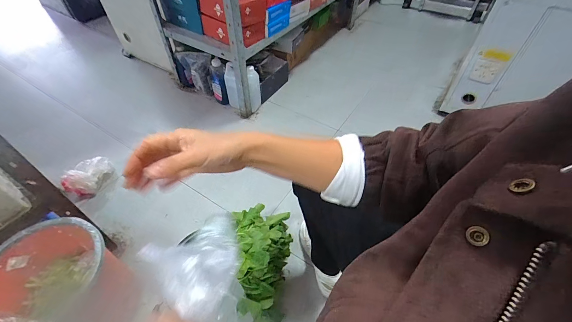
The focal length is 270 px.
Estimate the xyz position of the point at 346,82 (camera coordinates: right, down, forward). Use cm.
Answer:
(36.8, -47.0, 163.3)

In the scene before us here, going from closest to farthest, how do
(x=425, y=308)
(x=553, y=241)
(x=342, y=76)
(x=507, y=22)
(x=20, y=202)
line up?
(x=553, y=241), (x=425, y=308), (x=20, y=202), (x=507, y=22), (x=342, y=76)

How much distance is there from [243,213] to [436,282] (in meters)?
0.680

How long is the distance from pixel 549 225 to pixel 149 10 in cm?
153.8

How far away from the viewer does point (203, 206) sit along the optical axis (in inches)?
37.96

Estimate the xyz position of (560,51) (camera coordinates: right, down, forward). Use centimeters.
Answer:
(109.0, -43.5, 107.5)

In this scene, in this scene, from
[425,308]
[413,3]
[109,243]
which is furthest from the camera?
[413,3]

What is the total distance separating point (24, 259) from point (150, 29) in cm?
112.1

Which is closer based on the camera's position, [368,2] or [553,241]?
[553,241]

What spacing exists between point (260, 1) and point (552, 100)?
3.459 ft

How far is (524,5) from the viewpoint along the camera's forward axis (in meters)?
0.954

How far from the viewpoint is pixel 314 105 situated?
1428 millimetres

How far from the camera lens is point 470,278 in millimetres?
146

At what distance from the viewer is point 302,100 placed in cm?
139.6

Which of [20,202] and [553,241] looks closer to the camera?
[553,241]

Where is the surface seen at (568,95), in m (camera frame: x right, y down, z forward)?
(0.165, -0.038, 0.158)

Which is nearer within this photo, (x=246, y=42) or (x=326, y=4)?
(x=246, y=42)

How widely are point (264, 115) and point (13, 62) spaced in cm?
167.0

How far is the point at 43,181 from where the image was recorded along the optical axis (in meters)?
0.615

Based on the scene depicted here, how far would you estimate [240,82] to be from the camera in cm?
110.0

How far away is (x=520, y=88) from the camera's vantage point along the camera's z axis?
1.166m

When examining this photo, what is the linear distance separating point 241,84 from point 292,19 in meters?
0.416

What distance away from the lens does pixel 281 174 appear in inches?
13.54
